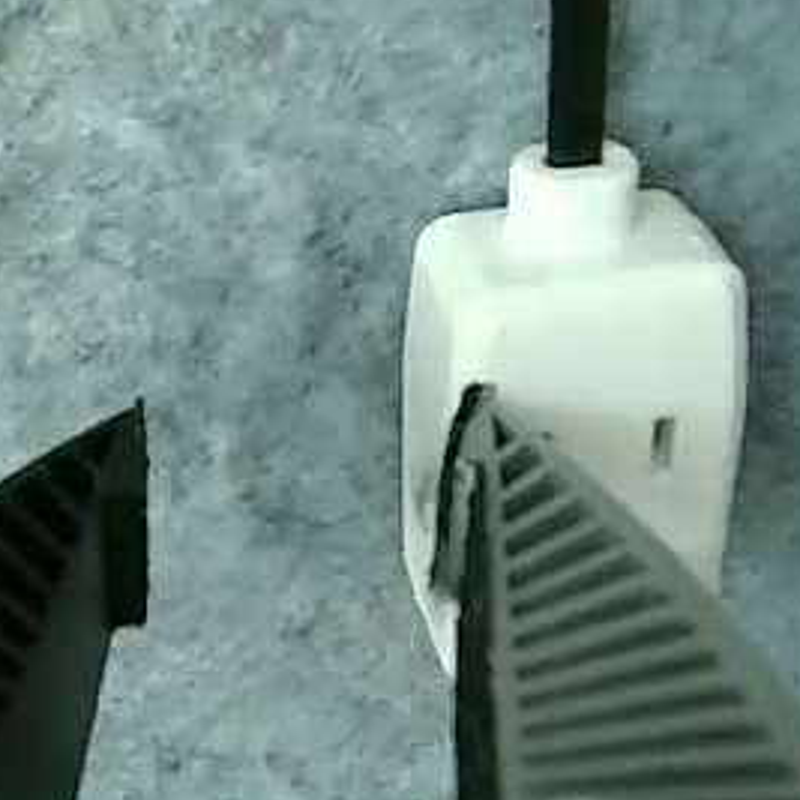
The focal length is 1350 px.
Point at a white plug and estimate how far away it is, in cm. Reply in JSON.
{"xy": [588, 295], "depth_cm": 12.1}
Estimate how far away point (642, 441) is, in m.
0.126
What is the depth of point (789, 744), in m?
0.085
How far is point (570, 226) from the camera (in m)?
0.124
